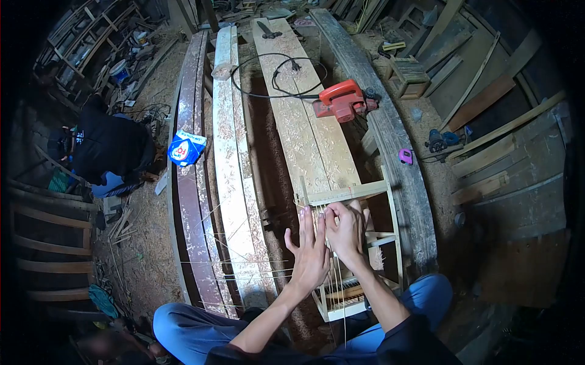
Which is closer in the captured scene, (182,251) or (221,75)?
(182,251)

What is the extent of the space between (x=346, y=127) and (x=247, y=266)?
3.588ft

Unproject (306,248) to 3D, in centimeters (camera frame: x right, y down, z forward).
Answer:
(2.8, 13.1, 37.1)

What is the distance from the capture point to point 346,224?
1.134 feet

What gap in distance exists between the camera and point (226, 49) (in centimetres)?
81.3

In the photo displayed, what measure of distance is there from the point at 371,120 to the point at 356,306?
694 mm

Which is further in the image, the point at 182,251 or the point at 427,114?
the point at 427,114

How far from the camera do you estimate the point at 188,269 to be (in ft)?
1.893

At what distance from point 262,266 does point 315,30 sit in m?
1.449

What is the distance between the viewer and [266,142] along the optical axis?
3.532 ft

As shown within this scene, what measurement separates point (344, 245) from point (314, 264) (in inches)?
2.88

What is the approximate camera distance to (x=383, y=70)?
1343 millimetres

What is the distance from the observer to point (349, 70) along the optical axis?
0.764m

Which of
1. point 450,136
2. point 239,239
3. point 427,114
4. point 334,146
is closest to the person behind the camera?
point 239,239

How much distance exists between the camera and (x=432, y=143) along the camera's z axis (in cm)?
114.8

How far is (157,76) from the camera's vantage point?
61.96 inches

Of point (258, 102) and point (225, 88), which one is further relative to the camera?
point (258, 102)

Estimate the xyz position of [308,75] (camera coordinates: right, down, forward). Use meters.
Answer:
(0.071, -0.509, 0.757)

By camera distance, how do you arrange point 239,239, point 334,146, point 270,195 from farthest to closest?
point 270,195, point 334,146, point 239,239

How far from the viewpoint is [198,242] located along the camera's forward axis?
23.01 inches

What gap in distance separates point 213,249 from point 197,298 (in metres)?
0.222

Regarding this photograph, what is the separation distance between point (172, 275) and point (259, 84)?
1.611m

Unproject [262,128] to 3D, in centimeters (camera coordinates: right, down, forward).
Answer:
(-19.0, -34.9, 110.2)
